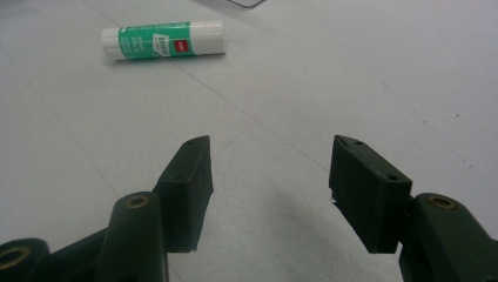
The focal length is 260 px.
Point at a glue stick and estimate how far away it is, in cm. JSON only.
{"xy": [190, 38], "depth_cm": 19.7}
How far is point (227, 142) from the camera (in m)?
0.162
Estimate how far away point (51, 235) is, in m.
0.135
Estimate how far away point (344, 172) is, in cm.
8.9
